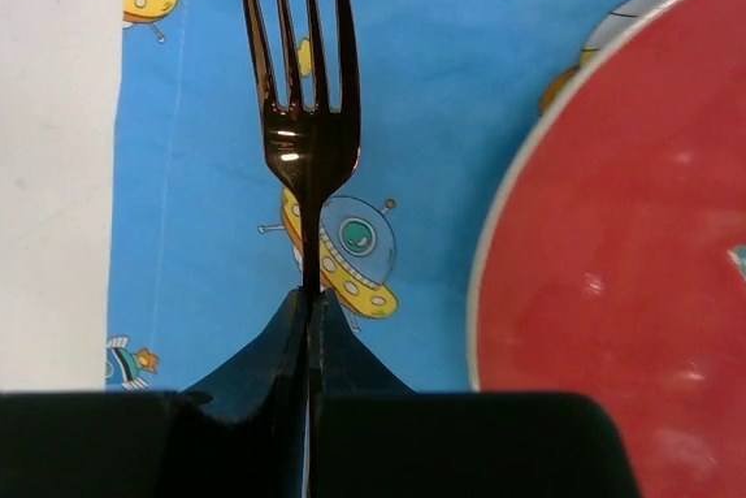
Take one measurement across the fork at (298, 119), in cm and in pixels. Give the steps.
True size ≈ 2.4 cm
Opposite edges: (261, 125), (360, 111)
Size in the image = sqrt((360 - 261)^2 + (125 - 111)^2) = 100 px
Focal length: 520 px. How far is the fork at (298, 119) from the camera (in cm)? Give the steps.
Depth = focal length * true size / size in the image = 520 * 2.4 / 100 = 12.5 cm
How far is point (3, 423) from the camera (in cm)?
3.3
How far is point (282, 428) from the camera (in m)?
0.041
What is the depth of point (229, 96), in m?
0.186
